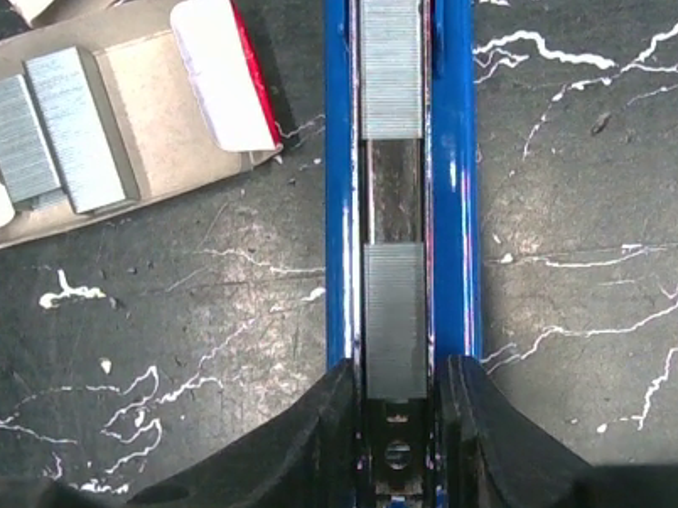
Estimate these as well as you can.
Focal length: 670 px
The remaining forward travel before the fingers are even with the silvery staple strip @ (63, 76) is 5 centimeters.
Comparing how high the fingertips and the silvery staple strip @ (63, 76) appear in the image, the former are lower.
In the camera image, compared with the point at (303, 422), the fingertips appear higher.
